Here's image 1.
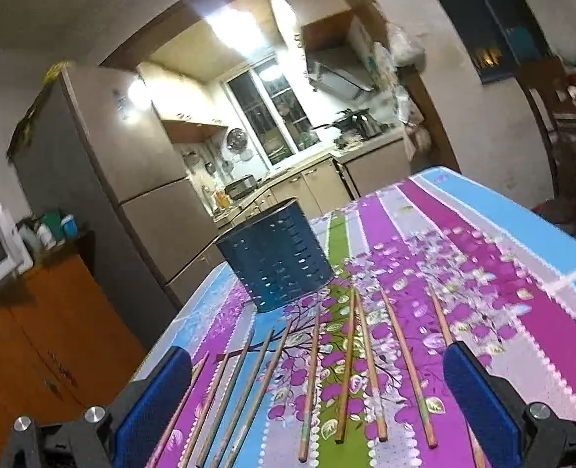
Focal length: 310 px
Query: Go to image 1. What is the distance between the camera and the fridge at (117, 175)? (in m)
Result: 1.040 metres
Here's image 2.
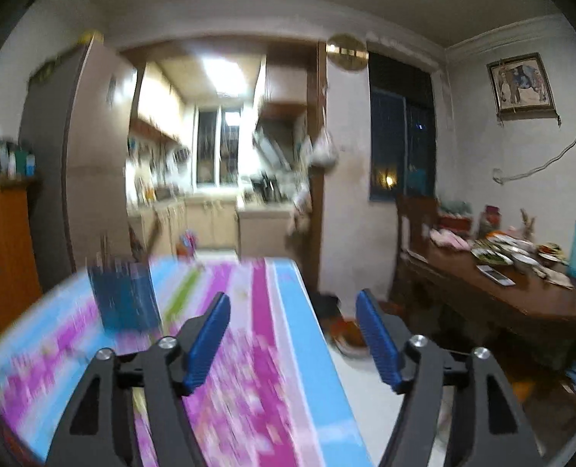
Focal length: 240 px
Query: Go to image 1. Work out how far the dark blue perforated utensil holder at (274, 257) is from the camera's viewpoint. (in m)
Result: 0.465 metres
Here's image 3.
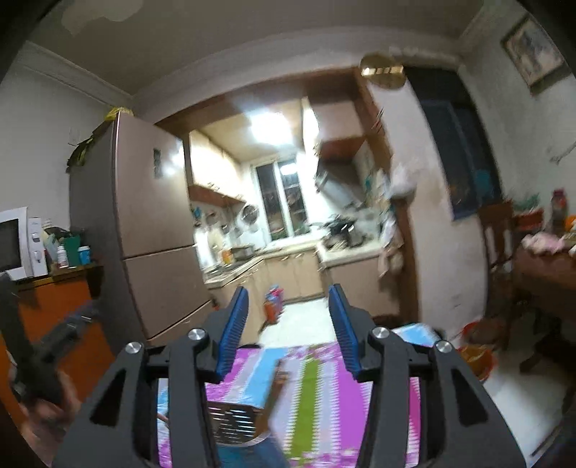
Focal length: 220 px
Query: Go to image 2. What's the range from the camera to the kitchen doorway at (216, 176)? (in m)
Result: 3.546 metres
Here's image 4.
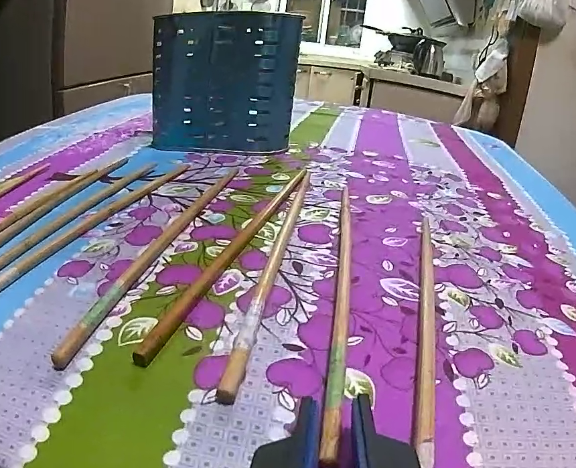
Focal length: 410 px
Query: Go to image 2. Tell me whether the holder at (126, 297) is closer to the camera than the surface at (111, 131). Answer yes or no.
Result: yes
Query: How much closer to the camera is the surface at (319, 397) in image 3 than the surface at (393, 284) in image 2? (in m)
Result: 1.456 metres
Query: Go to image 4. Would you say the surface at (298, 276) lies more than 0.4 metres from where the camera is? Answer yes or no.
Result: no
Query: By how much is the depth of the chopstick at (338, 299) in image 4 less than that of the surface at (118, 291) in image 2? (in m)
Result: 0.152 metres
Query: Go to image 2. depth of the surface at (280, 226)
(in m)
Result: 1.856 metres
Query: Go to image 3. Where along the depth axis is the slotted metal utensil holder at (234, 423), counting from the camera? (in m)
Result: 0.213 metres
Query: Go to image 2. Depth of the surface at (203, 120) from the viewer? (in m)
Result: 3.290 metres
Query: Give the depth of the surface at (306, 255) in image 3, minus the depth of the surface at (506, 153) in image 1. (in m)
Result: 1.636 metres
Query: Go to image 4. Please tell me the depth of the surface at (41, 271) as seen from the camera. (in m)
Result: 0.199 metres
